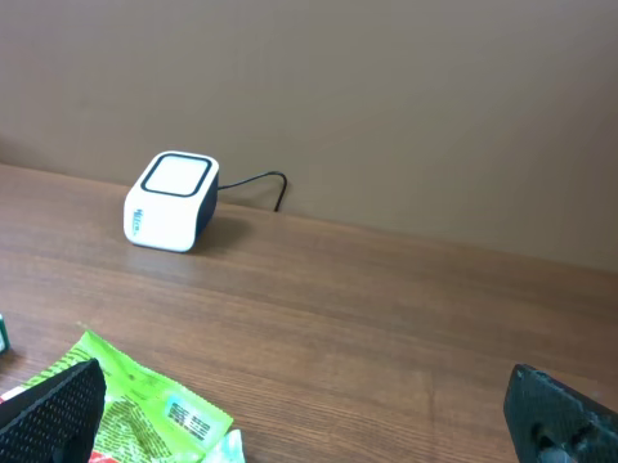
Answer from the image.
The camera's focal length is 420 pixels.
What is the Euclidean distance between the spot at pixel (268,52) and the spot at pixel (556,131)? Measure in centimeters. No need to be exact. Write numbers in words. thirty-nine centimetres
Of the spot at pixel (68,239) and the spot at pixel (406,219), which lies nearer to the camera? the spot at pixel (68,239)
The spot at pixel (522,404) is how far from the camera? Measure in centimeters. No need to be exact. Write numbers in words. nine centimetres
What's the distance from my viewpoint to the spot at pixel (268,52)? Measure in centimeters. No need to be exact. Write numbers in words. fifty-five centimetres
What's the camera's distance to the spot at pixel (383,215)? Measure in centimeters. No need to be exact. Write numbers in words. sixty-two centimetres
